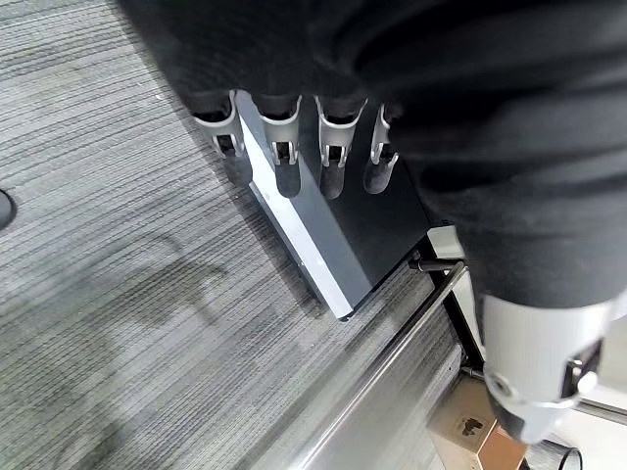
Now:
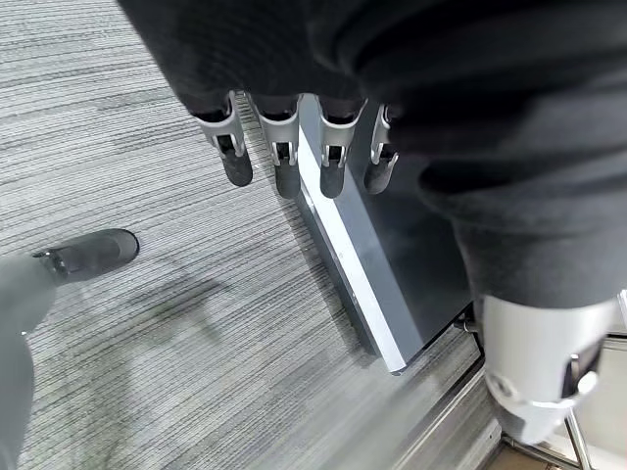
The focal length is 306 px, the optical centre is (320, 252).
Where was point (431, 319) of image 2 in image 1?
[378, 260]
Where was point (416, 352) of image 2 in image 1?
[364, 295]
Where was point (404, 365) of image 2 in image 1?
[351, 310]
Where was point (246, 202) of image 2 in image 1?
[152, 144]
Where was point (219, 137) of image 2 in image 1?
on the gripper
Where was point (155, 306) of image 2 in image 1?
[52, 277]
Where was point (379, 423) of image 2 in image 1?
[337, 370]
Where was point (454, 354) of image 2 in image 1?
[411, 294]
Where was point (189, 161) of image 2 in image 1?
[66, 94]
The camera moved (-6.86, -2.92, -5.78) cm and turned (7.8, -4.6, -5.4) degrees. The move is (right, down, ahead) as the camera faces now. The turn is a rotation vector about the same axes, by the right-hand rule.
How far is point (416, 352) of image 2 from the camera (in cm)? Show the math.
Match in image 1: (364, 295)
Lens distortion: small
With the camera's turn undone = (364, 295) rotated by (-7.8, 4.6, 5.4) degrees = (385, 345)
Shift in x = 385 - 416 = -31 px
Pixels from centre = 385 - 320 = 65 px
Depth = (focal length × move right - pixels from centre × move ahead) / shift = (306 × (-6.86) - 65 × (-5.78)) / (-31) = (-2099.16 - (-375.7)) / (-31) = -1723.46 / (-31) = 55.6 cm
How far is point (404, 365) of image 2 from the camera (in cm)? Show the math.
Match in image 1: (351, 310)
Lens distortion: small
With the camera's turn undone = (351, 310) rotated by (-7.8, 4.6, 5.4) degrees = (370, 359)
Shift in x = 370 - 404 = -34 px
Pixels from centre = 370 - 320 = 50 px
Depth = (focal length × move right - pixels from centre × move ahead) / shift = (306 × (-6.86) - 50 × (-5.78)) / (-34) = (-2099.16 - (-289)) / (-34) = -1810.16 / (-34) = 53.2 cm
